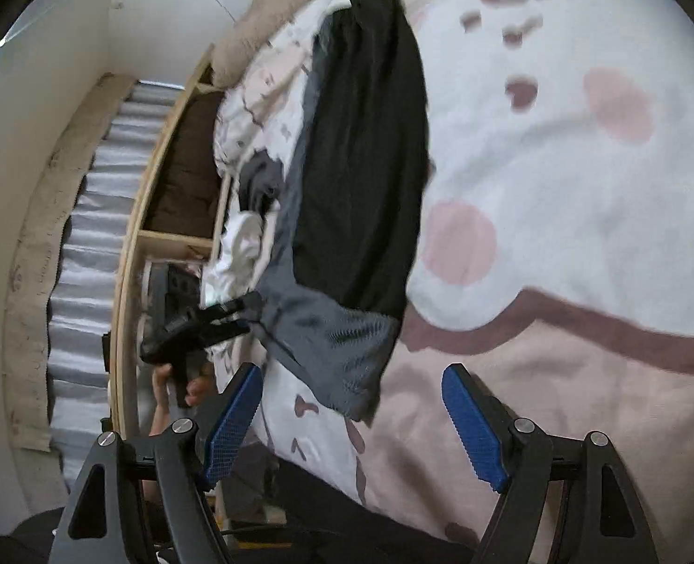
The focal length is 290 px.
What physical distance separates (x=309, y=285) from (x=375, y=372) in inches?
4.67

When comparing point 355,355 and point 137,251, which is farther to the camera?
point 137,251

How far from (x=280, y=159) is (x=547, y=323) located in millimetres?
505

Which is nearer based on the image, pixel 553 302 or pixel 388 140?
pixel 553 302

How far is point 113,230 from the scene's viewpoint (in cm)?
83.2

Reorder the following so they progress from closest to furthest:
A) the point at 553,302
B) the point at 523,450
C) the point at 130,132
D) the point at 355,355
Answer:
1. the point at 523,450
2. the point at 553,302
3. the point at 355,355
4. the point at 130,132

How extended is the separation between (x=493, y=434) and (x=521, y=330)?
1.72 inches

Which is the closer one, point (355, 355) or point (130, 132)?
point (355, 355)

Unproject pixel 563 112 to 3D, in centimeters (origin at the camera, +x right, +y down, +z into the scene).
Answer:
(9.1, -7.3, 8.0)

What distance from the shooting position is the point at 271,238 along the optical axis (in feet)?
1.37

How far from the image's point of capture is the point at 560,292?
3.19 inches

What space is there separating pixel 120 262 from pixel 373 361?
0.78 metres

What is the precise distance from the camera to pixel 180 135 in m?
0.78

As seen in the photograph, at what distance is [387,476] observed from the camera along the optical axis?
139mm

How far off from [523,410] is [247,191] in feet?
1.73

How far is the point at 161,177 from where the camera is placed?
28.91 inches

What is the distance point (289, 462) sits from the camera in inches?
9.72

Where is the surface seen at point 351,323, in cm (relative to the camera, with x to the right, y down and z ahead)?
(0.3, 2.6, 18.2)

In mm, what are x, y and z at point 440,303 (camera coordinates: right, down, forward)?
(44, 10, 131)

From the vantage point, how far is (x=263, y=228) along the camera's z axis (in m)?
0.46

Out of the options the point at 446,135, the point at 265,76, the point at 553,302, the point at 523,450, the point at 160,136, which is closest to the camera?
the point at 523,450

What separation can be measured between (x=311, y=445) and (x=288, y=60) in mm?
767

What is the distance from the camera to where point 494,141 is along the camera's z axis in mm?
114
